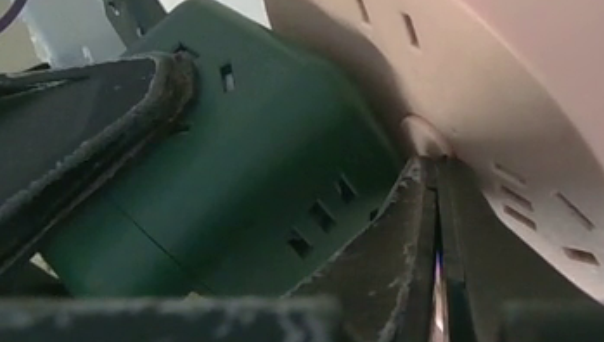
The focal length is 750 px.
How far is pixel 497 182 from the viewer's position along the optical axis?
0.130 metres

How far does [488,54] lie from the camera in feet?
0.348

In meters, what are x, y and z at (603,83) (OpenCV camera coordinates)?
(0.044, -0.012, 0.103)

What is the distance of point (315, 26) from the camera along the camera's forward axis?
0.144 m

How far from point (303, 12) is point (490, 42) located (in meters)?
0.049

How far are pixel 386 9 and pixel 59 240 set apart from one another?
0.067 metres

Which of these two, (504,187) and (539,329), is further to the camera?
(504,187)

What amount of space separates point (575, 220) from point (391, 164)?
0.037 metres

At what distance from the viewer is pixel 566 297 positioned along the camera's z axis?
3.01 inches

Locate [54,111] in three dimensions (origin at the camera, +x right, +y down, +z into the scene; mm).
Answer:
(-44, -11, 146)

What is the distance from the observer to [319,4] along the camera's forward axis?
0.449 feet

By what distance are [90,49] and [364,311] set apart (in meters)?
0.615

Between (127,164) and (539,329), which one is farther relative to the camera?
(127,164)

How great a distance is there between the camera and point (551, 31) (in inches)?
4.03

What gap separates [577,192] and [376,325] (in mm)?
57

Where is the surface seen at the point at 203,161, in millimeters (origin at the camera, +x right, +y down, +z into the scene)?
(-16, -2, 134)

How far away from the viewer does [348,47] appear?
139mm

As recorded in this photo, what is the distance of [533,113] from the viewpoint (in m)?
0.108

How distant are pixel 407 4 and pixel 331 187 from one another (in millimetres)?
38

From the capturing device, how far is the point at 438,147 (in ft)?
0.443
